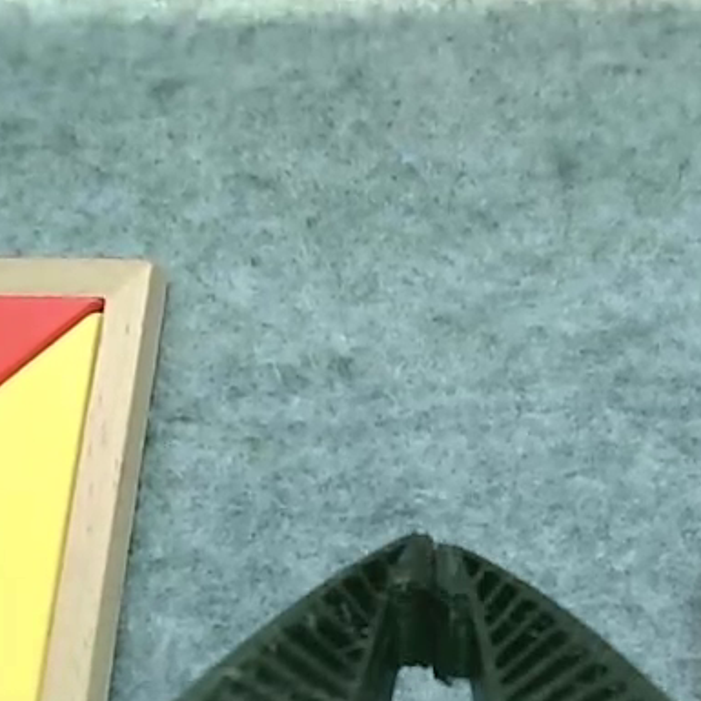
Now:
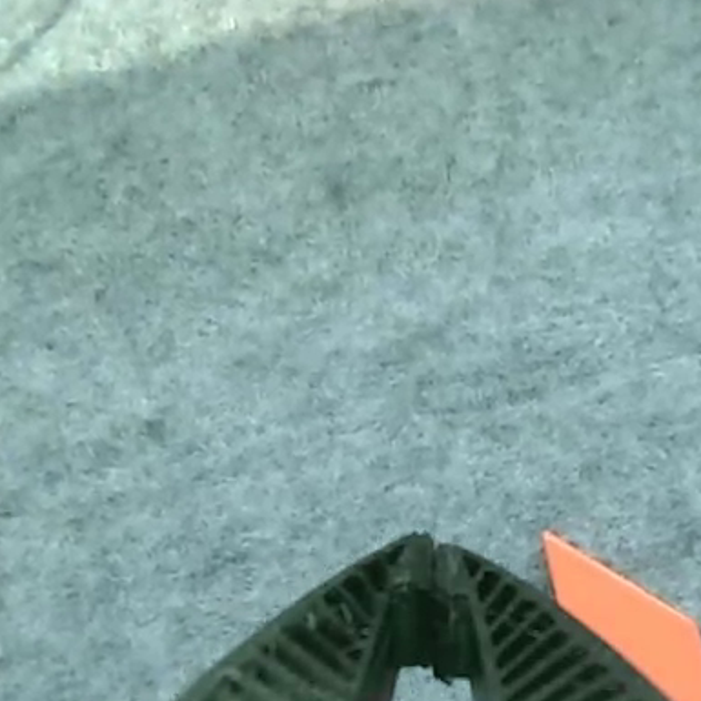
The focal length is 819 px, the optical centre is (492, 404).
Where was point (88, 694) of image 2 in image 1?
[237, 613]
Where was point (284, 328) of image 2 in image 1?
[490, 294]
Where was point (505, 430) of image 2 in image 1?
[694, 443]
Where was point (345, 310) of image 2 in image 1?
[553, 289]
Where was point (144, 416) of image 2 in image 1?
[338, 351]
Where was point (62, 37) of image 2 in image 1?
out of view
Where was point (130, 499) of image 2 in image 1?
[308, 431]
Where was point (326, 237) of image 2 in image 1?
[546, 212]
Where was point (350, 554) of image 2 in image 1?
[519, 533]
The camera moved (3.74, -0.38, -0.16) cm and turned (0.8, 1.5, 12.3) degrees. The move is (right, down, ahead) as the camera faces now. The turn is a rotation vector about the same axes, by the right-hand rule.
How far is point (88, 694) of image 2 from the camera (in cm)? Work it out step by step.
Match in image 1: (237, 613)
Lens distortion: small
With the camera's turn undone = (237, 613) rotated by (-0.8, -1.5, -12.3) degrees = (265, 679)
Parallax in x = 265 - 88 = 177 px
Pixels from centre = 265 - 492 = -227 px
Depth = (focal length × move right - pixels from centre × move ahead) / parallax = (819 × 3.74 - (-227) × (-0.16)) / 177 = (3063.06 - 36.32) / 177 = 3026.74 / 177 = 17.1 cm
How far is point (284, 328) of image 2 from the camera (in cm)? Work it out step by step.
Match in image 1: (490, 294)
Lens distortion: small
With the camera's turn undone = (490, 294) rotated by (-0.8, -1.5, -12.3) degrees = (447, 311)
Parallax in x = 447 - 284 = 163 px
Pixels from centre = 447 - 492 = -45 px
Depth = (focal length × move right - pixels from centre × move ahead) / parallax = (819 × 3.74 - (-45) × (-0.16)) / 163 = (3063.06 - 7.2) / 163 = 3055.86 / 163 = 18.7 cm
